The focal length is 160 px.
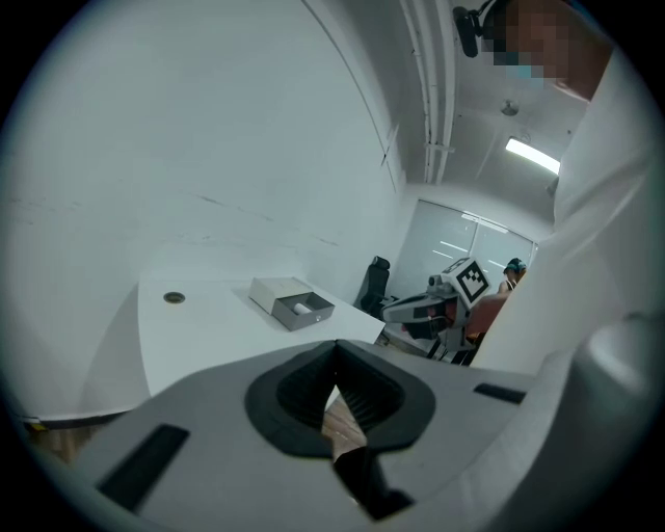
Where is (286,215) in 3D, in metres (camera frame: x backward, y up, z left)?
(-0.708, 0.237, 0.227)

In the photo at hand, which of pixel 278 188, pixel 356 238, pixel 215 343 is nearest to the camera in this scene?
pixel 215 343

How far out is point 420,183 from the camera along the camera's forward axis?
2.381 m

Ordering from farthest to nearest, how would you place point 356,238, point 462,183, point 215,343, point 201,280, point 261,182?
point 462,183
point 356,238
point 261,182
point 201,280
point 215,343

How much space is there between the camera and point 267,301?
1.607 feet

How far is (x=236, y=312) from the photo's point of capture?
16.34 inches

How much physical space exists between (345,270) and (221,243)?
46.23 inches

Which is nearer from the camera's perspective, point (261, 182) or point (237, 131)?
point (237, 131)

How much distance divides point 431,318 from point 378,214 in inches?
67.70

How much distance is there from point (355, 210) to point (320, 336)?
1.078m

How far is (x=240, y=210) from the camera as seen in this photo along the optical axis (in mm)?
513

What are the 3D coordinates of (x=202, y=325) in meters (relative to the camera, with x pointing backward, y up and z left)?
(-0.299, -0.146, 0.319)

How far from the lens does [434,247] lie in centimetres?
227.9

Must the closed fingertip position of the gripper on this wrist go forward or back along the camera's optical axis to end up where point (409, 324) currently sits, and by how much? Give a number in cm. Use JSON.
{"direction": "forward", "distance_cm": 15.2}

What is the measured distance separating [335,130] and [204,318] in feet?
3.396

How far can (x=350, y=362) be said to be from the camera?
8.7cm

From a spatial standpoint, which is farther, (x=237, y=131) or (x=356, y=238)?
(x=356, y=238)

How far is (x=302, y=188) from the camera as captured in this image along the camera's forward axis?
28.58 inches

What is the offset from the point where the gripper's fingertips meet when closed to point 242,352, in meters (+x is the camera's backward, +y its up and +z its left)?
(-0.181, -0.139, 0.210)

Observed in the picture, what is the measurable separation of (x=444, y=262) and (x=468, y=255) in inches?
16.38

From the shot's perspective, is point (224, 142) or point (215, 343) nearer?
point (215, 343)

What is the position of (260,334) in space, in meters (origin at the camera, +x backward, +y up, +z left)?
(-0.376, -0.183, 0.197)

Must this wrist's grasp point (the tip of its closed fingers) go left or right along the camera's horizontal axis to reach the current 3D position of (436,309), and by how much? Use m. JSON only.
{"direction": "right", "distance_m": 0.159}

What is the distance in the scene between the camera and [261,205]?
0.578m

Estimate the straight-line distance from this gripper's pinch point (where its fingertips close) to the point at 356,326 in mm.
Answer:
568

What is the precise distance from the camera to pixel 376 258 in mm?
2297

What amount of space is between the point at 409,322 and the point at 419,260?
246.8 cm
